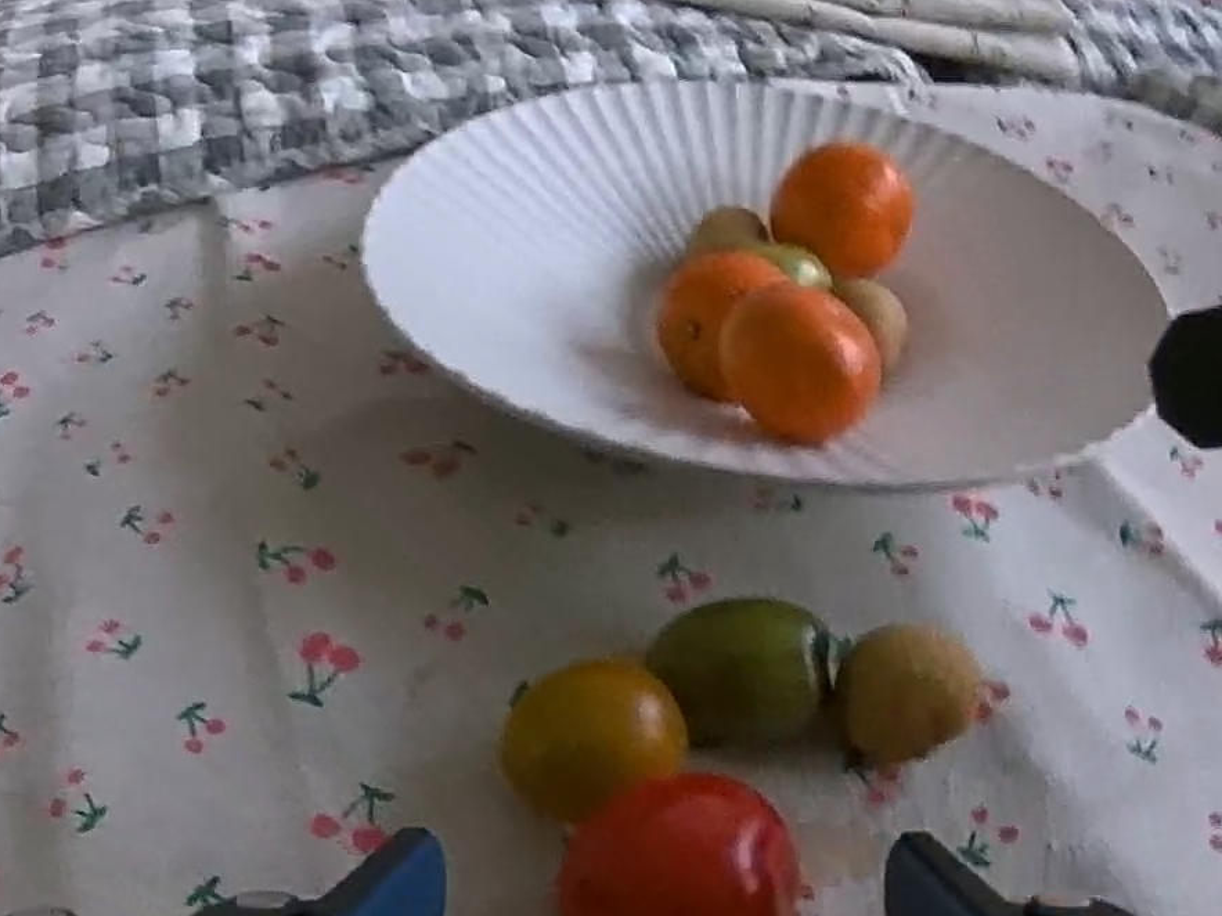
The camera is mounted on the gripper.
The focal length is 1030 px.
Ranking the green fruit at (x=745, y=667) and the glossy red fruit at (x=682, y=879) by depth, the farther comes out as the green fruit.
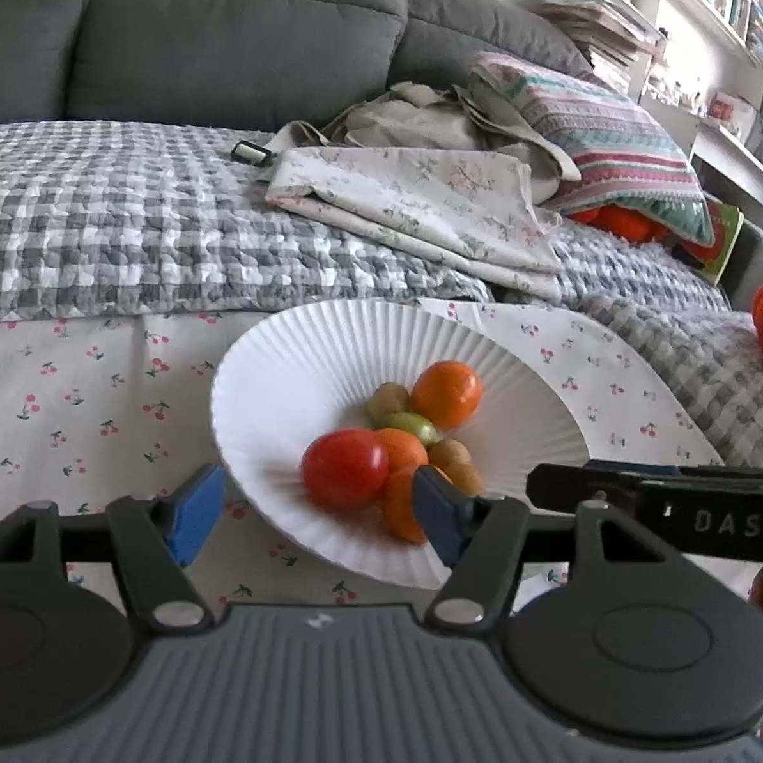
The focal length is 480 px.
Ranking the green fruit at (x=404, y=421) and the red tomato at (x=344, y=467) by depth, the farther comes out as the green fruit.
